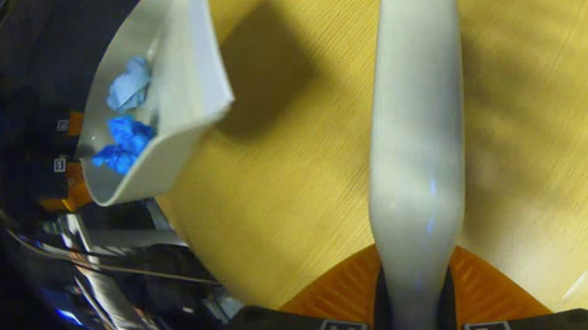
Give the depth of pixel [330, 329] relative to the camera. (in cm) Pixel [330, 329] sits about 7.7 cm away.
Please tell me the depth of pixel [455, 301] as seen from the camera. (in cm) The camera is 8.5 cm from pixel [455, 301].
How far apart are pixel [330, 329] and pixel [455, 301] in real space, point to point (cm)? Roughly 4.7 cm.
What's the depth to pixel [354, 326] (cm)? 7.7 cm.
